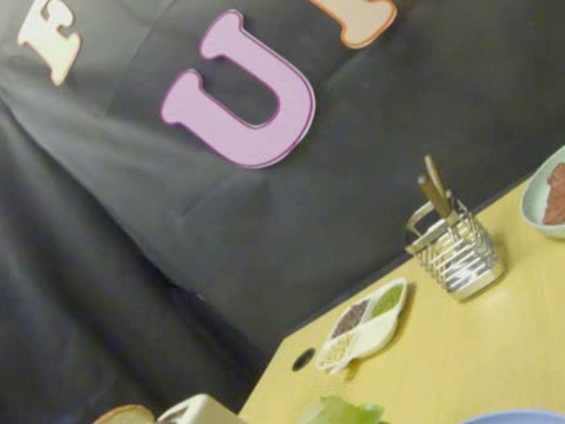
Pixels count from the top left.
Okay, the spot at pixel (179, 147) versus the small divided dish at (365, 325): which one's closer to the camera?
The small divided dish at (365, 325).
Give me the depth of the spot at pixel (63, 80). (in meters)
The spot at pixel (63, 80) sits about 1.052 m away.
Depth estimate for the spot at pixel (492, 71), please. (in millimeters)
Approximately 641 mm.
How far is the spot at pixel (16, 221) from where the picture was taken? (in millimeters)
Approximately 921 mm.
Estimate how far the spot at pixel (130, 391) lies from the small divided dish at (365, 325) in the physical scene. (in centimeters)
Looks like 55.0 cm.
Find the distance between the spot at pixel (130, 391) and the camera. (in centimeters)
79.0 cm, roughly.
